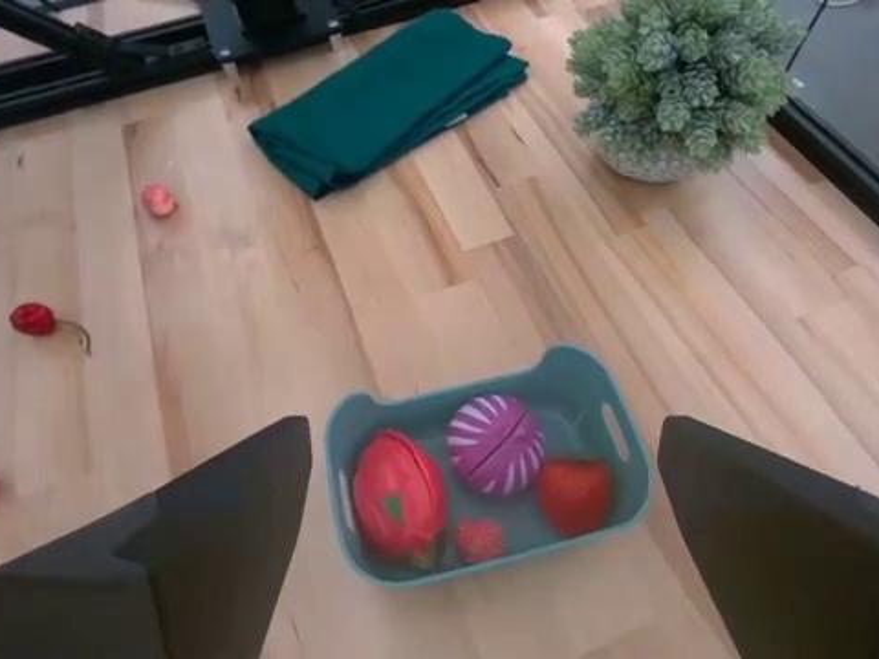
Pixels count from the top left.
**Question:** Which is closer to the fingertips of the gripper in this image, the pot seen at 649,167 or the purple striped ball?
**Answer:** the purple striped ball

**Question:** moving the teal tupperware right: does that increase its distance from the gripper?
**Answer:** yes

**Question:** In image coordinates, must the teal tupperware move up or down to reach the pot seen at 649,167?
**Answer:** up

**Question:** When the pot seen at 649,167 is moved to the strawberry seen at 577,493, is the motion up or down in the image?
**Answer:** down

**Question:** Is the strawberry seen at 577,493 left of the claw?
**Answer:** no

